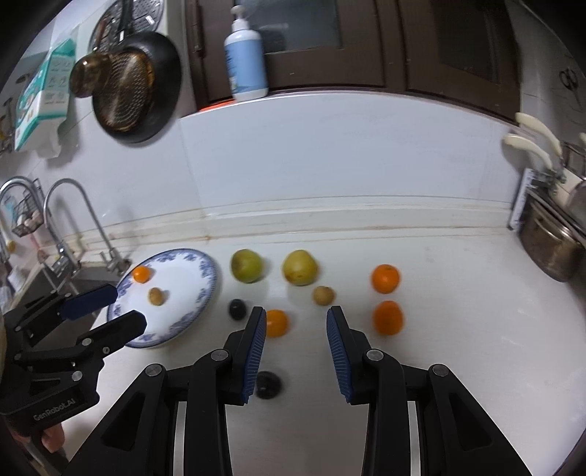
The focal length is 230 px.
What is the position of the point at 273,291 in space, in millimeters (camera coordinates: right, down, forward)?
(-32, 55, 312)

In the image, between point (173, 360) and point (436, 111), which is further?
point (436, 111)

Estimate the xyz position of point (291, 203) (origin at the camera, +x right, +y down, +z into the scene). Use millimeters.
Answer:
(-9, -88, 400)

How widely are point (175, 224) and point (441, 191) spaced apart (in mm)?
537

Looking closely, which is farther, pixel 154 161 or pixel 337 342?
pixel 154 161

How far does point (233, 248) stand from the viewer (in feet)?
1.32

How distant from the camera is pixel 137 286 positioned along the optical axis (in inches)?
13.13

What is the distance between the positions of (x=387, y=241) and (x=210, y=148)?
0.35 m

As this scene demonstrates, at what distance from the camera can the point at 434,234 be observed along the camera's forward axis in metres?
0.38

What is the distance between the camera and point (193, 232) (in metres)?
0.43

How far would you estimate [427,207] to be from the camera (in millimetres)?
373

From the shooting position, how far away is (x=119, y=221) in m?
0.43

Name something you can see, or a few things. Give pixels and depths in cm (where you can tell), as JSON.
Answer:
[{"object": "sink", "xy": [84, 278]}, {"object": "small brown fruit", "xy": [156, 296], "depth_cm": 28.8}, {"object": "blue-patterned white plate", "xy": [205, 271], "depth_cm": 34.1}]

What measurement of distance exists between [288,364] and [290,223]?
25.5 cm

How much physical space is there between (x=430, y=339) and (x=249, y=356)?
23.5 centimetres

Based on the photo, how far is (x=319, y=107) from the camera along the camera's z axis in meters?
0.29

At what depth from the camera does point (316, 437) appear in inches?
6.12

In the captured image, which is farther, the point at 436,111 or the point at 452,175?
the point at 452,175
